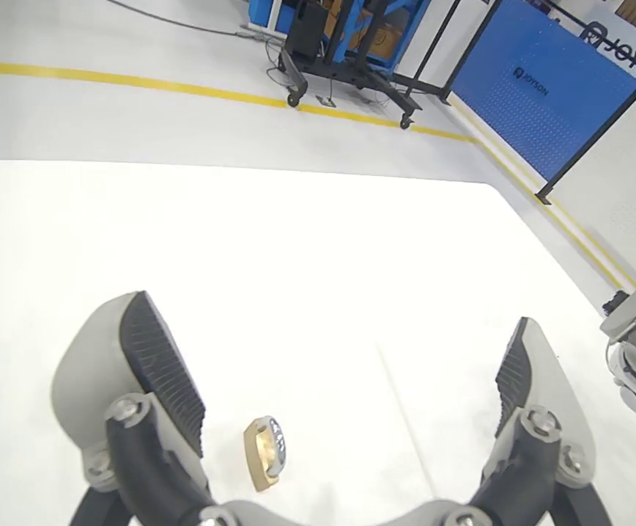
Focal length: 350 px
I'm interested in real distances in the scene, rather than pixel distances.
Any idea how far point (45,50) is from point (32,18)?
approx 1.1 ft
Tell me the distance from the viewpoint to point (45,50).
It's about 5.8 ft away.
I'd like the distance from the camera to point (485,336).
Its depth is about 1.5 ft.
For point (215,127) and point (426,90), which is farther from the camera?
Point (426,90).
